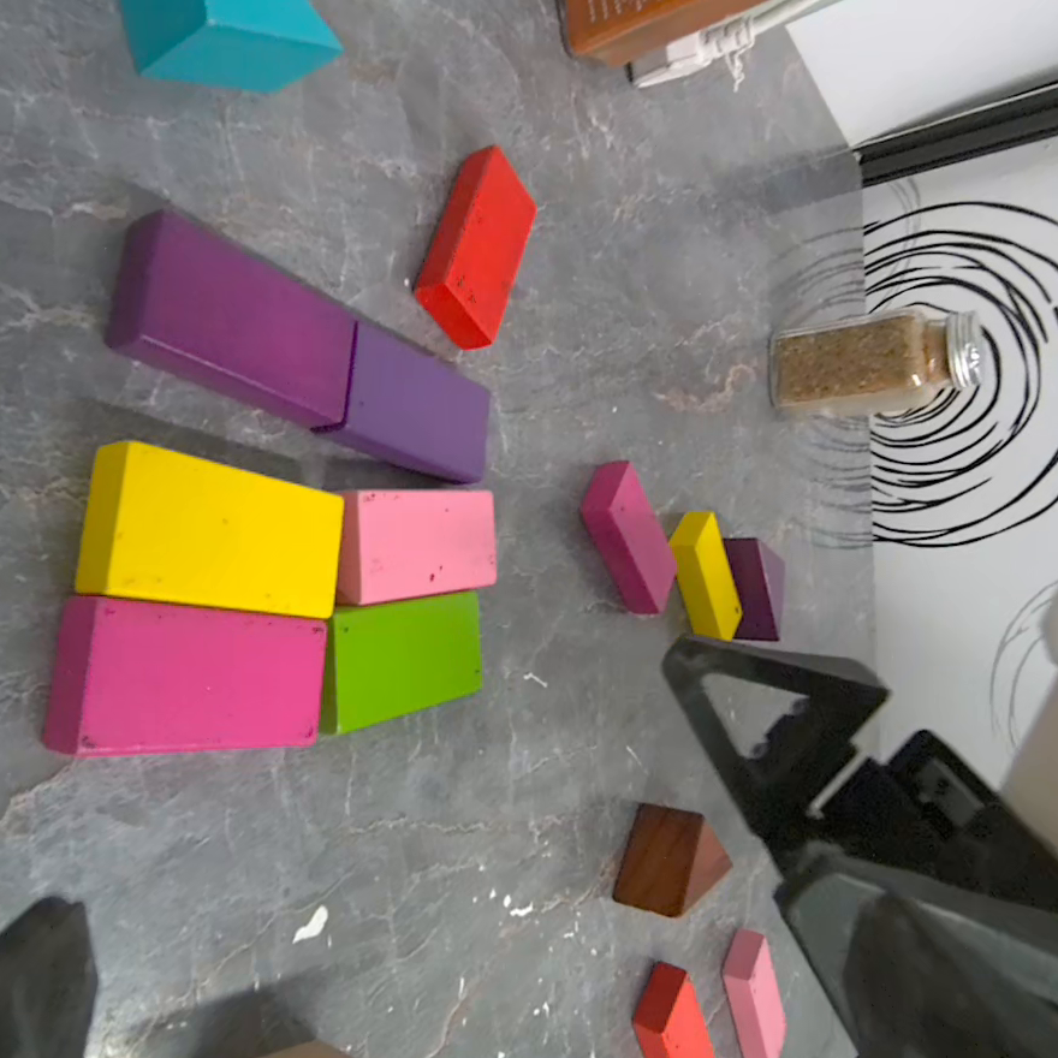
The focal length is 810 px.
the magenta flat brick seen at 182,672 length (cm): 6.2
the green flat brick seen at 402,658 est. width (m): 0.029
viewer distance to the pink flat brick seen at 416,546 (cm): 23.1
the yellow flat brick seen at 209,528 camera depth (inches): 7.1
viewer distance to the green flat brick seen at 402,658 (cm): 22.4
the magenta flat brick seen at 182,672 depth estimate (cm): 17.1
